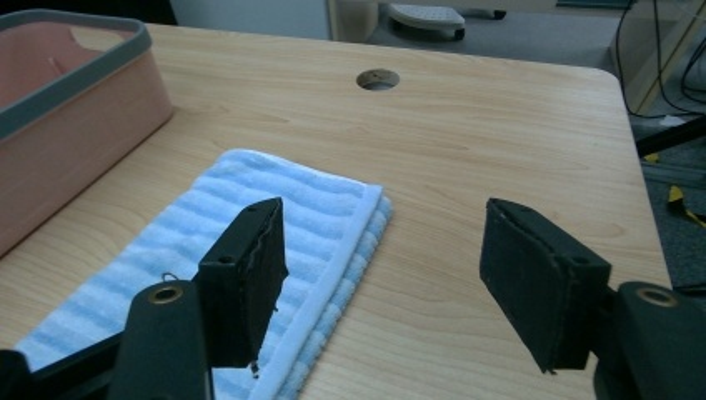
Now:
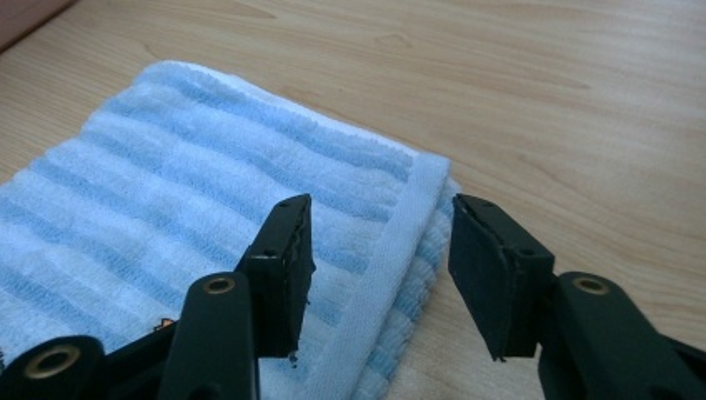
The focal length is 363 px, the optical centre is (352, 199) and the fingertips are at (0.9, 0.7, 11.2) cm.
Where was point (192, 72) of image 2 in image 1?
[250, 153]
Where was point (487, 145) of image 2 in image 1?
[408, 182]
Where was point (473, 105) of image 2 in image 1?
[402, 162]
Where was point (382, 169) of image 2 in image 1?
[349, 192]
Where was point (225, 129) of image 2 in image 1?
[269, 180]
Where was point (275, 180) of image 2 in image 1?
[296, 203]
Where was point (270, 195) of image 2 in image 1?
[294, 212]
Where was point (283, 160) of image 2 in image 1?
[300, 193]
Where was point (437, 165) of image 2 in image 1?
[376, 189]
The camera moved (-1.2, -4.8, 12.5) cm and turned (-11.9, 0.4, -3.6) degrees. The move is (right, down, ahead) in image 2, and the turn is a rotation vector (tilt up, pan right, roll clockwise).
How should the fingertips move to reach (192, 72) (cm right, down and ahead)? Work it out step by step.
Match in image 1: (250, 153)
Lens distortion: small
Without the rotation = (250, 153) rotated by (11.9, -0.4, 3.6) degrees = (248, 66)
Shift in x = 248 − 192 = 56 px
Pixels from centre = 248 − 352 = -104 px
Depth = (focal length × move right − pixels from centre × move ahead) ÷ shift = (363 × (-1.2) − (-104) × 12.5) ÷ 56 = (-435.6 − (-1300)) ÷ 56 = 864.4 ÷ 56 = 15.4 cm
Right of the camera = (x − centre x) × depth ÷ focal length = (192 − 352) × 15.4 ÷ 363 = -6.8 cm
Down from the camera = (y − centre y) × depth ÷ focal length = (72 − 199) × 15.4 ÷ 363 = -5.4 cm
Offset = (right, down, depth) − fingertips = (-6.8, -5.4, 15.4) − (0.9, 0.7, 11.2) = (-7.7, -6.1, 4.2) cm
Would closing now pinch that exact spot? no
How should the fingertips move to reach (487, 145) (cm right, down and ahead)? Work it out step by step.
Match in image 1: (408, 182)
Lens distortion: small
Without the rotation = (408, 182) rotated by (11.9, -0.4, 3.6) degrees = (411, 108)
Shift in x = 411 − 487 = -76 px
Pixels from centre = 411 − 352 = 59 px
Depth = (focal length × move right − pixels from centre × move ahead) ÷ shift = (363 × (-1.2) − 59 × 12.5) ÷ (-76) = (-435.6 − 737.5) ÷ (-76) = -1173.1 ÷ (-76) = 15.4 cm
Right of the camera = (x − centre x) × depth ÷ focal length = (487 − 352) × 15.4 ÷ 363 = 5.7 cm
Down from the camera = (y − centre y) × depth ÷ focal length = (145 − 199) × 15.4 ÷ 363 = -2.3 cm
Offset = (right, down, depth) − fingertips = (5.7, -2.3, 15.4) − (0.9, 0.7, 11.2) = (4.8, -3.0, 4.2) cm
Would closing now pinch that exact spot? no
